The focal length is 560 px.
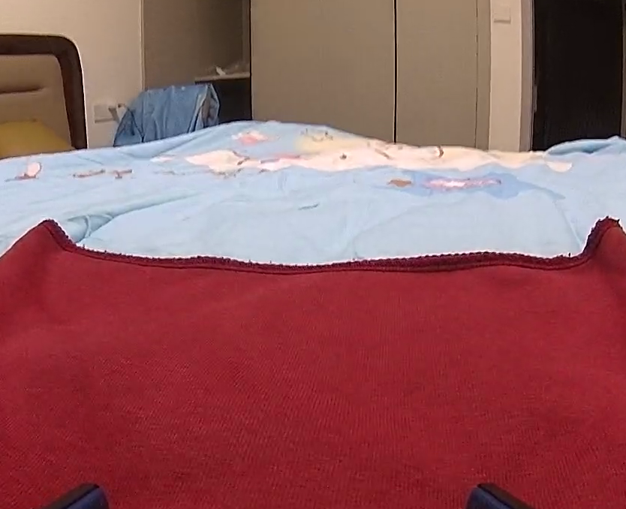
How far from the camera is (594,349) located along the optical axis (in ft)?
0.679

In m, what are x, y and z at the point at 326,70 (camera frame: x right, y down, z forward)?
(0.078, -0.966, 2.812)

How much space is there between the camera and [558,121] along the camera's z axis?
12.349ft

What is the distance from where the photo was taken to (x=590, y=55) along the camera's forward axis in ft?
11.792

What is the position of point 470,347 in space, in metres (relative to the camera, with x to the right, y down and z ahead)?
(0.059, 0.034, 0.203)

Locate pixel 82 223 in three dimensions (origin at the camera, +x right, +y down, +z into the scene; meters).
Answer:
(-0.209, -0.035, 0.483)

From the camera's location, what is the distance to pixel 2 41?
1.754 metres

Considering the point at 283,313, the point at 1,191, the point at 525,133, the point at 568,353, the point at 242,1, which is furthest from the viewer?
the point at 242,1

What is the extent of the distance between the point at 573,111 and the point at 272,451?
4.211m

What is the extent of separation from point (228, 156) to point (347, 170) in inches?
18.07

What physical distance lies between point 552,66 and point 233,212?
389.2 centimetres

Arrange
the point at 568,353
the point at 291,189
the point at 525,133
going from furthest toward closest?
the point at 525,133
the point at 291,189
the point at 568,353

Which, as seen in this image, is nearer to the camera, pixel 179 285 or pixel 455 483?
pixel 455 483

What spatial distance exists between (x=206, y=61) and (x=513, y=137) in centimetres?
185.0

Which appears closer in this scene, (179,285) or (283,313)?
(283,313)

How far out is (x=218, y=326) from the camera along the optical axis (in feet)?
0.735

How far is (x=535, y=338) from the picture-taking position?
0.696 feet

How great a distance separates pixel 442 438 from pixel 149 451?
8.7 cm

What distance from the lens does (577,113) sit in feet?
12.160

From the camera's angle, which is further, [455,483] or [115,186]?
[115,186]

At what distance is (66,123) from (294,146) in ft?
3.652

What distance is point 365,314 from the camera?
0.769ft

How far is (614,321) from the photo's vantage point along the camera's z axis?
22.6 cm
